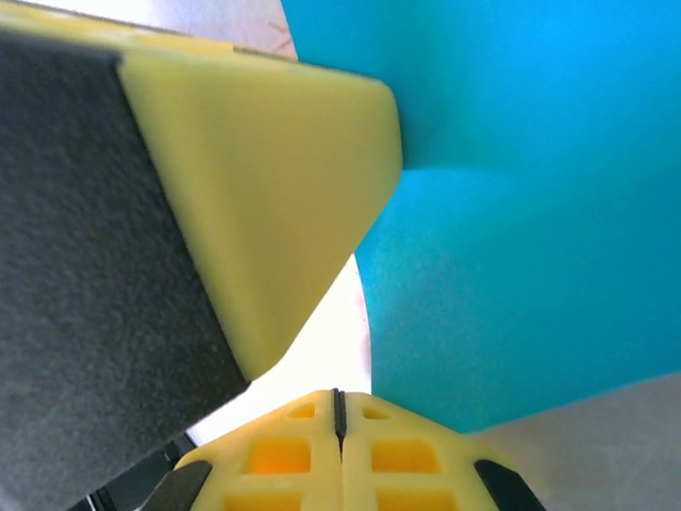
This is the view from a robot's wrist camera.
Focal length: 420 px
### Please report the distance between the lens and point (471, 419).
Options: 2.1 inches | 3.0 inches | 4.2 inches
3.0 inches

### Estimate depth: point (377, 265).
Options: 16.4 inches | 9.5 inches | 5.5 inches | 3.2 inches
3.2 inches

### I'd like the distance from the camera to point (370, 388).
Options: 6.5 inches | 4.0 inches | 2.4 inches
4.0 inches

